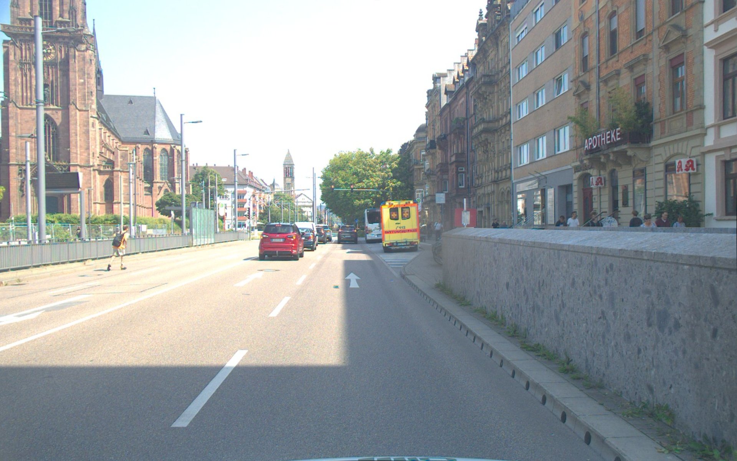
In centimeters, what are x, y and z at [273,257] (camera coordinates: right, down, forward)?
(-478, 141, 2930)

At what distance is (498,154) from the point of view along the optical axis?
178 ft

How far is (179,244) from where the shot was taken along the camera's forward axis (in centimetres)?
4049

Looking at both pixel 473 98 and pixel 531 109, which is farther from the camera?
pixel 473 98

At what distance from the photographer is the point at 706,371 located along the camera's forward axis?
4.08 metres

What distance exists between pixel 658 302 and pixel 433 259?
20994 mm

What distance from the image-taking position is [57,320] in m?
10.3

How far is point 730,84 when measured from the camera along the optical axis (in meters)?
22.5

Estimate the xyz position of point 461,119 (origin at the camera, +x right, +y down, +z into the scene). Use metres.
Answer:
(9.46, -11.08, 67.22)

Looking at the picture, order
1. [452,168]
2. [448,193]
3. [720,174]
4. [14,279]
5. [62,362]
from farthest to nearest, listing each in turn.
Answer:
[448,193] > [452,168] > [720,174] > [14,279] > [62,362]

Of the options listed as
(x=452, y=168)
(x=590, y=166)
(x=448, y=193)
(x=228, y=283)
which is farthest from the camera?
(x=448, y=193)

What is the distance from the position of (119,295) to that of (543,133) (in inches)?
1322

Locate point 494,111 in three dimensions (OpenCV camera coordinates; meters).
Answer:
(10.61, -9.67, 54.71)

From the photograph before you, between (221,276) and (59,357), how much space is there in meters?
11.5

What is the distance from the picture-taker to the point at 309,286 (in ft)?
53.9

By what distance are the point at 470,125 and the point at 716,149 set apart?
43522 millimetres

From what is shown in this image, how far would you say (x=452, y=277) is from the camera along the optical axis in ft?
44.6

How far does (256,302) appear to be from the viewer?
1280 centimetres

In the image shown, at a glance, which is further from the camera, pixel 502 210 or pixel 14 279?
pixel 502 210

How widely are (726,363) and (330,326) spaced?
6.48m

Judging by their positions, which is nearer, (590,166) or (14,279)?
(14,279)

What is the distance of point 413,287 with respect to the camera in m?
16.3

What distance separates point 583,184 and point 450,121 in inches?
1706
